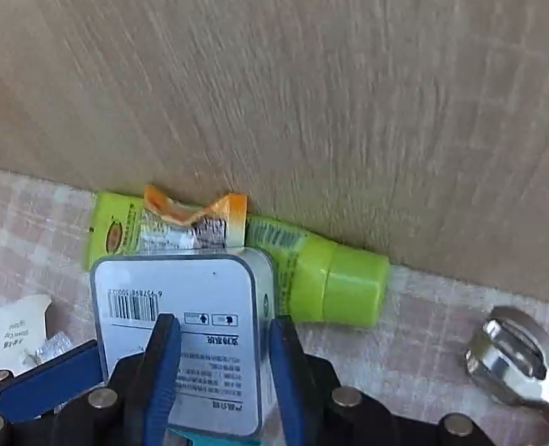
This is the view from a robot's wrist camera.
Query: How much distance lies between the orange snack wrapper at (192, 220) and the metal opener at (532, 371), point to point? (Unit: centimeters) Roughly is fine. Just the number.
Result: 14
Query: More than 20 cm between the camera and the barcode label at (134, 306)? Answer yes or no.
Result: No
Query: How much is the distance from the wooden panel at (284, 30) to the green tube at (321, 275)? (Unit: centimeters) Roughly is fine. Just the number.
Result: 8
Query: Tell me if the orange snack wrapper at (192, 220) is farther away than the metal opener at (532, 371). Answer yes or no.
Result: Yes
